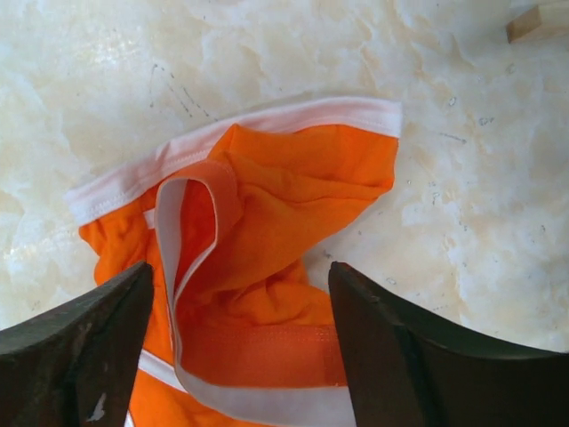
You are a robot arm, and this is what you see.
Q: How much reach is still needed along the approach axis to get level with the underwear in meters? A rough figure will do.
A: approx. 0.04 m
